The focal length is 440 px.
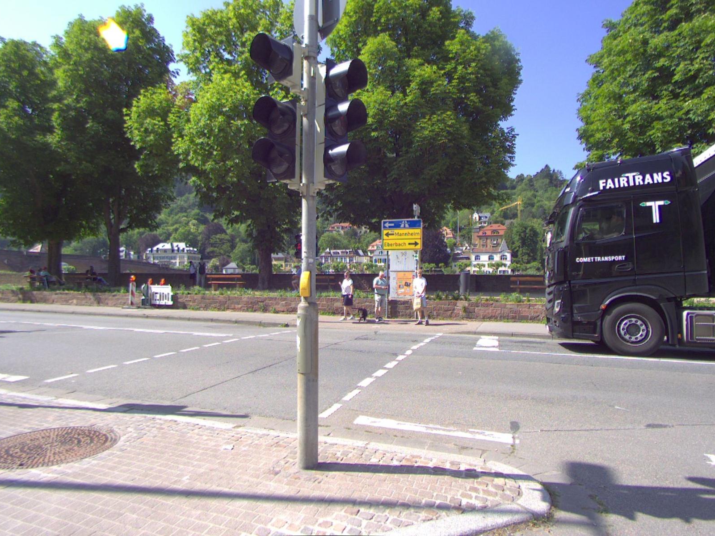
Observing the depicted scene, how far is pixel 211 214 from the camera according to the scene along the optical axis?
24448 mm

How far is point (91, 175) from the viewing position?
95.2ft

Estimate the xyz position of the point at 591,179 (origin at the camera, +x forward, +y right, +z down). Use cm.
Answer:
(942, 483, -175)

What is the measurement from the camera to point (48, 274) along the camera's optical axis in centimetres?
2555

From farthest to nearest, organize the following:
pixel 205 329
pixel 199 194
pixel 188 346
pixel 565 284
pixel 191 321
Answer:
pixel 199 194, pixel 191 321, pixel 205 329, pixel 565 284, pixel 188 346

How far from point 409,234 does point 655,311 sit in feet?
28.7

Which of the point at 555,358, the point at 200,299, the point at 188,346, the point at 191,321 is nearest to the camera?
the point at 555,358

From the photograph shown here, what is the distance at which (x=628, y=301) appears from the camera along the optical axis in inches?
355

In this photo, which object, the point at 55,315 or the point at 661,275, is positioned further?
the point at 55,315

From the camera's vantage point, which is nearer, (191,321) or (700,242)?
(700,242)

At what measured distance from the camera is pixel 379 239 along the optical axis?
16.3 meters

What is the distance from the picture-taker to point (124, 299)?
20.6 m

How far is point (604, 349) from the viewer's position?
9.30 meters

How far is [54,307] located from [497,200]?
19532 mm

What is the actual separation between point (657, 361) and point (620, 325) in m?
1.29

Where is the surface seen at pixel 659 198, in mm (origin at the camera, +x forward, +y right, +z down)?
(8989, 5905, -1298)

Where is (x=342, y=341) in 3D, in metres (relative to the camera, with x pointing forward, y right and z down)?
(9.74, -0.35, 1.58)

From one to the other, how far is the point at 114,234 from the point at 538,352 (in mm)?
27751

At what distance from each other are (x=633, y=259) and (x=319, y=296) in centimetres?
1104

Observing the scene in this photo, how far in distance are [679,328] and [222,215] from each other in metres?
22.3

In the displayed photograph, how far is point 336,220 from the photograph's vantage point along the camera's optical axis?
22.0m

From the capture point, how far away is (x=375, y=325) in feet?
45.4

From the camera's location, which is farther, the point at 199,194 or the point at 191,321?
the point at 199,194
